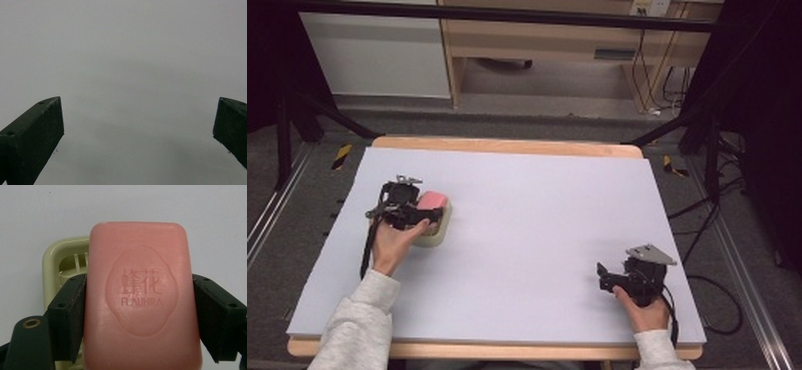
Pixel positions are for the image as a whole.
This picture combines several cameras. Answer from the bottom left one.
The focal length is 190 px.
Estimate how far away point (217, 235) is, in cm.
20.4
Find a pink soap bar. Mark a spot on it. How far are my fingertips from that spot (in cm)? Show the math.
Where the fingertips would meet: at (133, 289), depth ≈ 11.4 cm
Pink soap bar: at (142, 303), depth ≈ 7.4 cm
Forward = object depth - fingertip depth = 7.4 - 11.4 = -4.0 cm
Right of the fingertips ≈ 0.0 cm
Down from the fingertips ≈ 0.3 cm
Straight-line distance = √(forward² + right² + down²) = √((-4.0)² + 0.0² + 0.3²) = 4.0 cm
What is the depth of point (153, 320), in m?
0.072
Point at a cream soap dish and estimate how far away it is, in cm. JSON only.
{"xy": [63, 258], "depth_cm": 15.3}
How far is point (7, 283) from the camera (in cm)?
16.5
